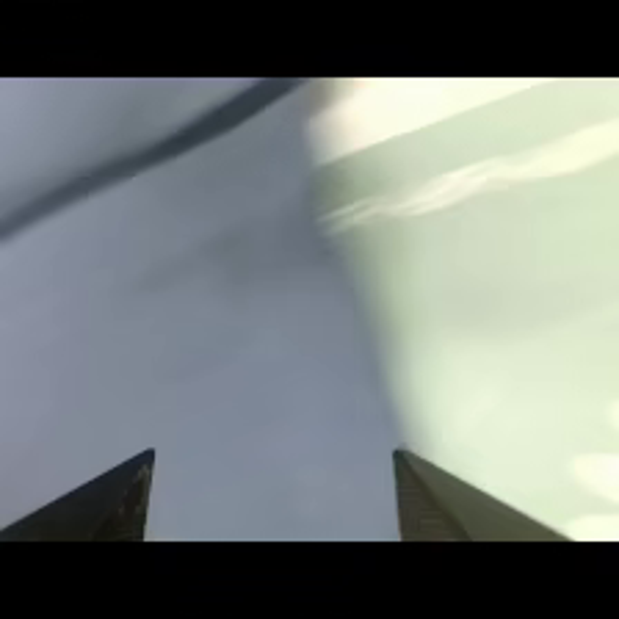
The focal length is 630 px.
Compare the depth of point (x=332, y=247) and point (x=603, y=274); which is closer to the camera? Point (x=603, y=274)
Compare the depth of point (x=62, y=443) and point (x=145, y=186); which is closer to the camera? Point (x=145, y=186)
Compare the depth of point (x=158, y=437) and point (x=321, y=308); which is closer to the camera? Point (x=321, y=308)
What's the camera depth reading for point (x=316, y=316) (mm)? Around 226 mm
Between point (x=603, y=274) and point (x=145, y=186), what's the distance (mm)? Around 165 mm
